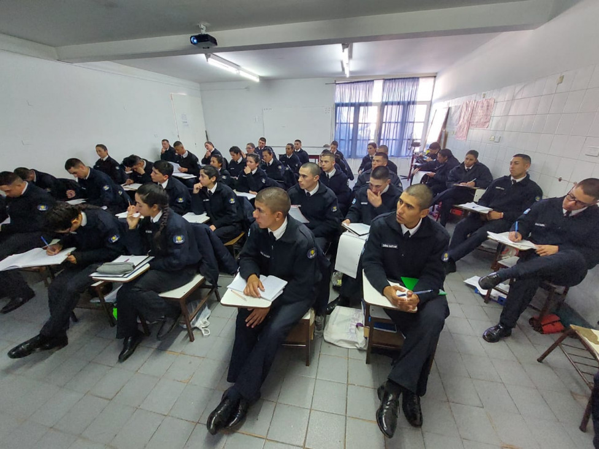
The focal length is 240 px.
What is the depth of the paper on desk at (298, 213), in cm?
290.0
